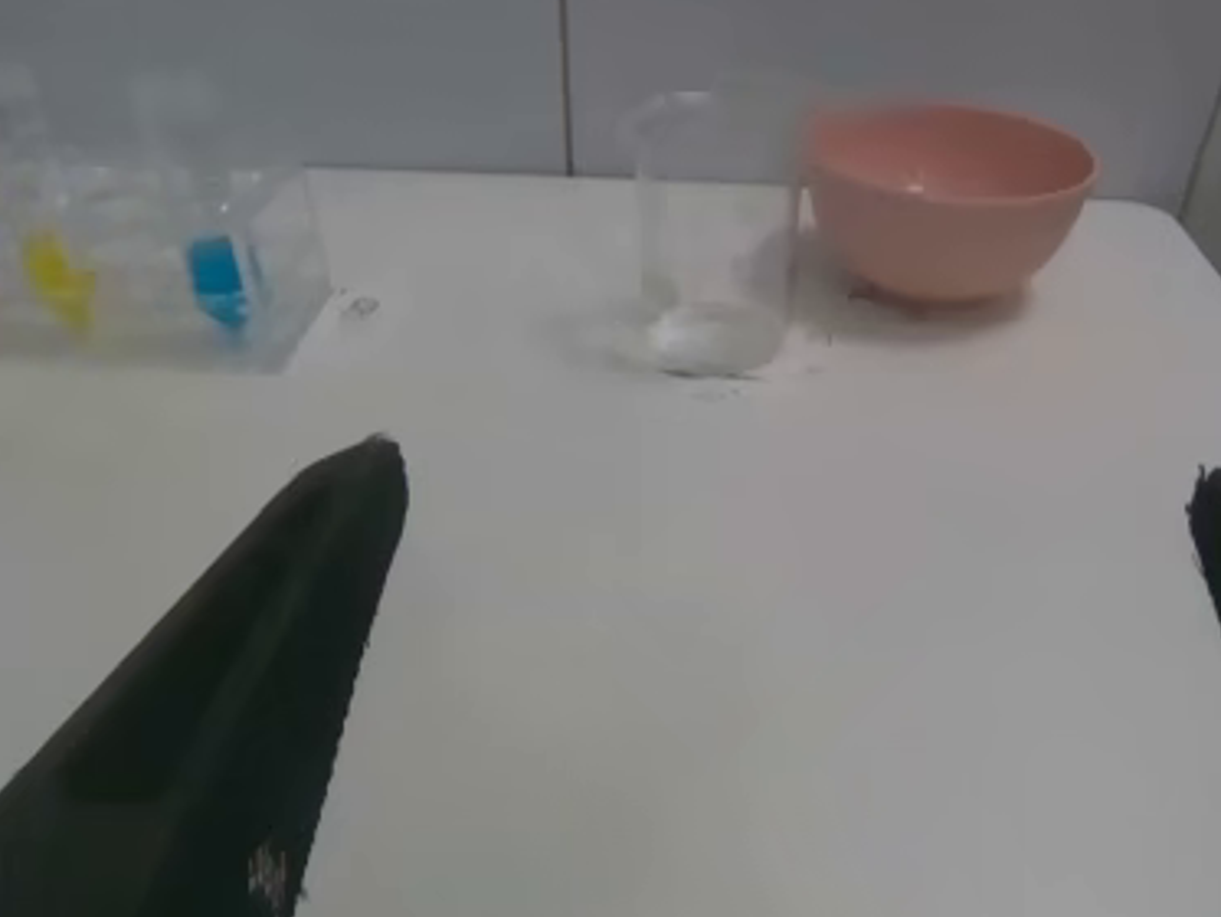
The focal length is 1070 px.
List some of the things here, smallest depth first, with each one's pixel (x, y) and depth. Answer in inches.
pink bowl: [918, 201]; 19.1 in
test tube: [175, 112]; 26.5 in

